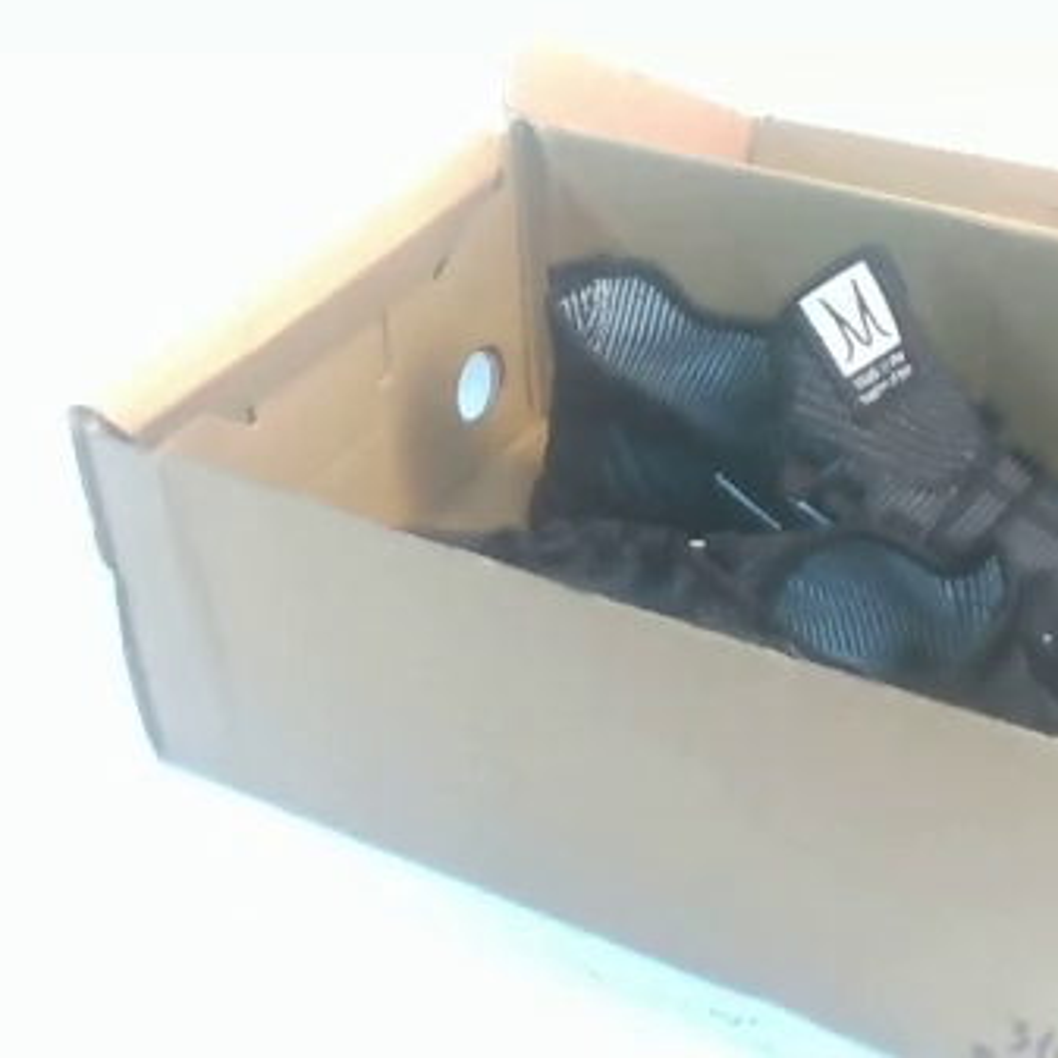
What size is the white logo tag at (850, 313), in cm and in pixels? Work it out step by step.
Physical size ≈ 2.7 cm
Opposite edges: (831, 280), (876, 359)
Size in the image = √((876 − 831)² + (359 − 280)²) = 91 px
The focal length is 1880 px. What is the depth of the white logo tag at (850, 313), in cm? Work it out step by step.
Depth = focal length × physical size ÷ size in the image = 1880 × 2.7 ÷ 91 = 55.8 cm
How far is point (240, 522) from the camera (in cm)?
48.6
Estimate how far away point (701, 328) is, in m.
0.61
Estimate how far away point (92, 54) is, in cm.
99.3
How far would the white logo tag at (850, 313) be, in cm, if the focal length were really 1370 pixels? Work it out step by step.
Depth = focal length × physical size ÷ size in the image = 1370 × 2.7 ÷ 91 = 40.6 cm
